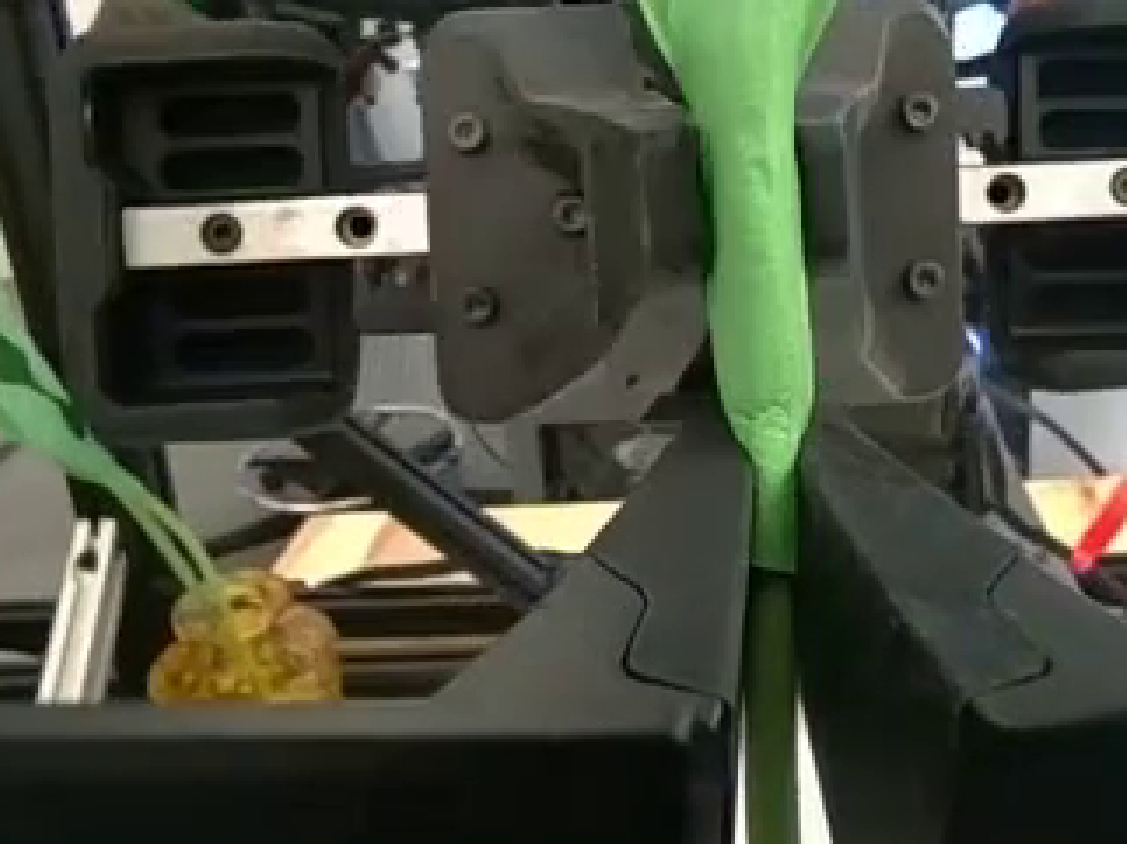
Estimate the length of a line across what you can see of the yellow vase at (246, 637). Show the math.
Physical size ~ 6.2 cm
Endpoints: (176, 637), (337, 637)
Size in pixels = 337 - 176 = 161 px
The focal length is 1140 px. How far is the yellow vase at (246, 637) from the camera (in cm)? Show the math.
Depth = focal length * physical size / size in pixels = 1140 * 6.2 / 161 = 43.9 cm
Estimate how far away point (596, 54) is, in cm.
14.8
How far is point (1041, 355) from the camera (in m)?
0.179
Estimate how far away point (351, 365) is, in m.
0.171
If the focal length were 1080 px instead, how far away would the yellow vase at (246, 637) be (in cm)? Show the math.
Depth = focal length * physical size / size in pixels = 1080 * 6.2 / 161 = 41.6 cm
